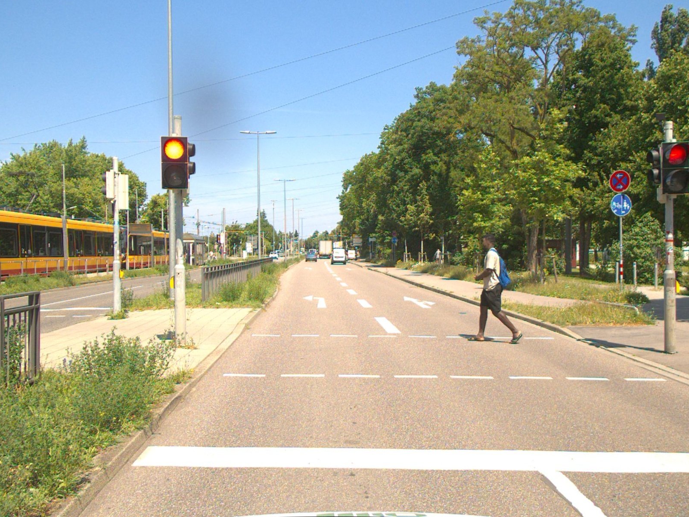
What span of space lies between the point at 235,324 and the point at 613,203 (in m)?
11.8

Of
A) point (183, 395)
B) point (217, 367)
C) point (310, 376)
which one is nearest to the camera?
point (183, 395)

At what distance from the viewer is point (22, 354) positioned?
6484 mm

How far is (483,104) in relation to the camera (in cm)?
3544

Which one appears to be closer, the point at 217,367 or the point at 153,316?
the point at 217,367

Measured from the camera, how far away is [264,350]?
35.2 ft

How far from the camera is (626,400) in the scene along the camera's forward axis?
289 inches

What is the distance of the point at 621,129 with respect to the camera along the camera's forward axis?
36.7m

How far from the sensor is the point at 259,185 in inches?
1741

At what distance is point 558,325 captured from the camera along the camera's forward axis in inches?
542

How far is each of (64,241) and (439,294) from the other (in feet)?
79.7

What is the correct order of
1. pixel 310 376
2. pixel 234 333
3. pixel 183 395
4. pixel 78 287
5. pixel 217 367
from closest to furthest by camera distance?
pixel 183 395 → pixel 310 376 → pixel 217 367 → pixel 234 333 → pixel 78 287

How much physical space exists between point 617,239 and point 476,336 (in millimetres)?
26181

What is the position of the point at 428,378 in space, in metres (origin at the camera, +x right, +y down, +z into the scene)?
(1.02, 1.39, 8.46)

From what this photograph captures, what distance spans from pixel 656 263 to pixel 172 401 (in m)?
27.3

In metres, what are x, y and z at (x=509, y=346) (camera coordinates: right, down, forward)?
(2.68, 1.36, 11.39)

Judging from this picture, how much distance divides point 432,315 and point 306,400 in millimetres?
9771

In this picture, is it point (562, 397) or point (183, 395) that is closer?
point (183, 395)

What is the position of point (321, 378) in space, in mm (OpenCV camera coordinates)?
(-269, 1365, 8311)

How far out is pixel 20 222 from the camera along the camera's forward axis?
33748 millimetres

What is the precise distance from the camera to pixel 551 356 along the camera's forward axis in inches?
413

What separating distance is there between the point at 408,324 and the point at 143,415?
955 centimetres
